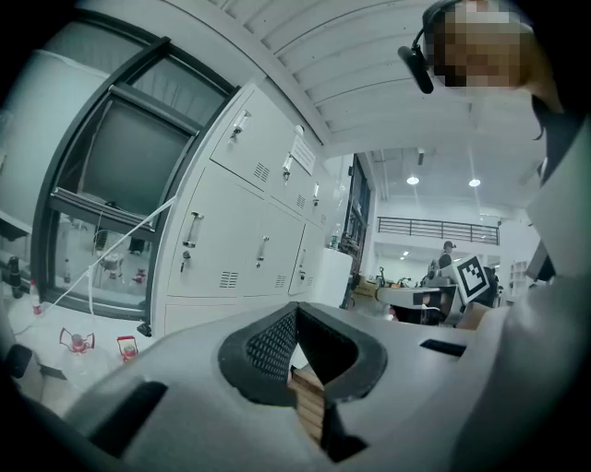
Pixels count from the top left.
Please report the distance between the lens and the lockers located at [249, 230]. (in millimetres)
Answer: 537 mm
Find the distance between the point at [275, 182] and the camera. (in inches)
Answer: 24.3 in
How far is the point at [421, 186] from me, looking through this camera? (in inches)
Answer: 170.5 in
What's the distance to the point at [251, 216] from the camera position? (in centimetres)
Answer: 53.7 cm
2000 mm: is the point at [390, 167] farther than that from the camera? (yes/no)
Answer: yes
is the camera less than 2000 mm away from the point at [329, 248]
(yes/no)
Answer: yes
